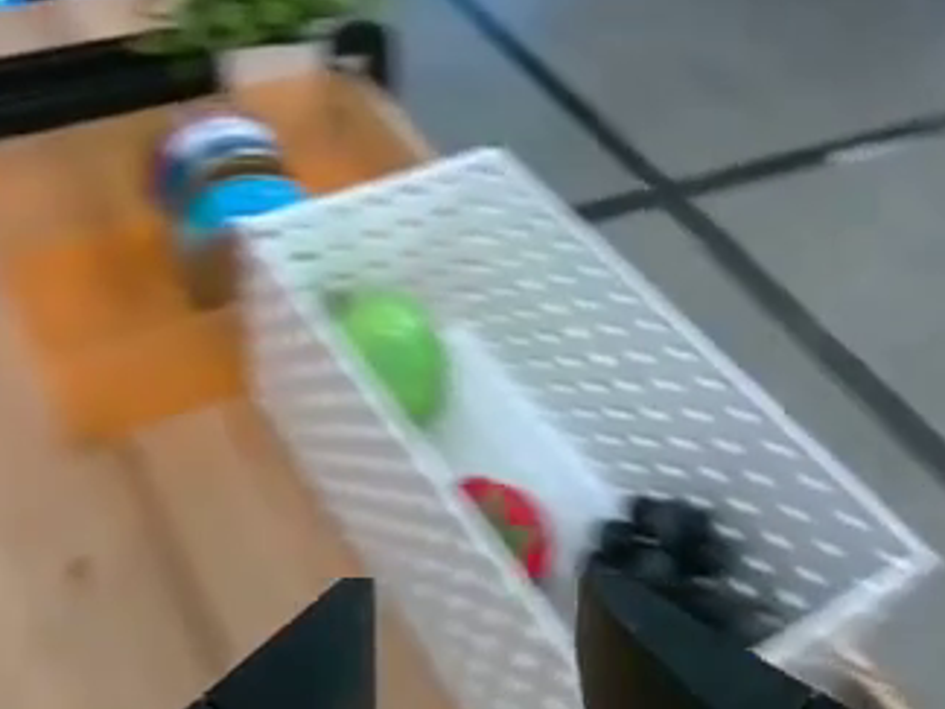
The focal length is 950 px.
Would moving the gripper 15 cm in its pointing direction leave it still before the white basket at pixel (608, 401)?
yes
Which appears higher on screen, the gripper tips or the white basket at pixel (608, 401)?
In the image, the white basket at pixel (608, 401) appears higher than the gripper tips.
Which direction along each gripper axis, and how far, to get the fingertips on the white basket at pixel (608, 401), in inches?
It's 3.4 in to the right, 3.1 in down and 14.0 in forward in the gripper's frame.
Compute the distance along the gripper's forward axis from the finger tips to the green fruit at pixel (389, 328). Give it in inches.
13.8 in along the approach axis.
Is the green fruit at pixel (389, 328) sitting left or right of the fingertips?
Left, I think.
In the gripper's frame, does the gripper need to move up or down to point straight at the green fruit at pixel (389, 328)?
To aim directly at the green fruit at pixel (389, 328), the end effector must shift, in its own frame, down.
